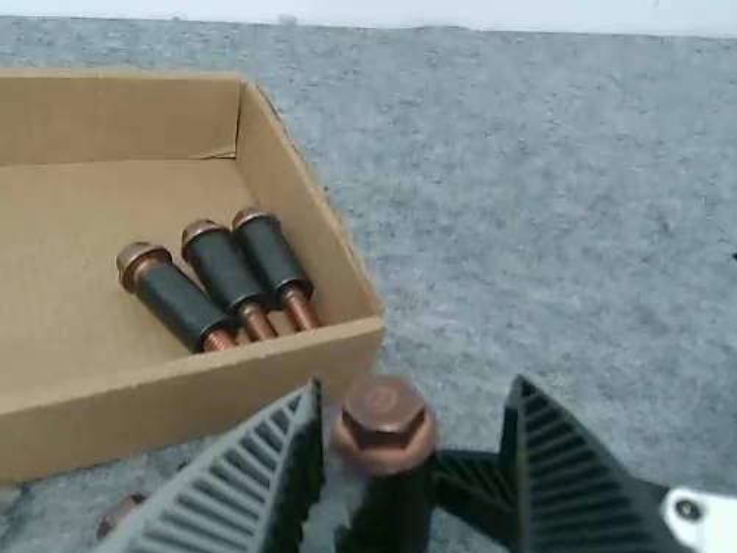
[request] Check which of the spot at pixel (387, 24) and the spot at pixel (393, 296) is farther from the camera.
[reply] the spot at pixel (387, 24)
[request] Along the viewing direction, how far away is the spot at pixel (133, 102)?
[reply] 28.1cm
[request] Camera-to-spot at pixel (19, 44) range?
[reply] 35.1cm
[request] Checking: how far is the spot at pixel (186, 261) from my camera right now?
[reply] 25.3cm
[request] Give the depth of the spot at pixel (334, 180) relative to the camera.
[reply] 32.5cm
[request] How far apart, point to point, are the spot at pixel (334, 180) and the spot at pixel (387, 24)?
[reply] 19.8cm
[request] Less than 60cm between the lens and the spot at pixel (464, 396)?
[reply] yes
